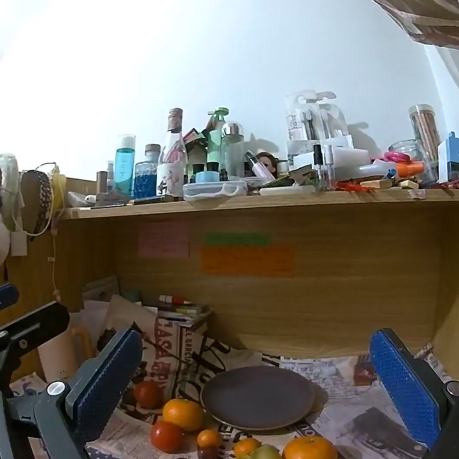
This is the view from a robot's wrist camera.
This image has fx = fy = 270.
Q1. Of right or left, which half of the picture contains the large orange near (310, 458)?
A1. right

Q2. Which way could the large orange near (310, 458) slide in the image and risk hitting the orange sticky note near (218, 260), left or right?
A2. left

Q3. In a camera frame with z pointing forward, is the z-offset from the large orange near (310, 458) to the orange sticky note negative or positive?
A3. positive

Q4. If the two objects were actually the same size, which would look bigger in the image, the large orange near (310, 458) or the orange sticky note?
A4. the large orange

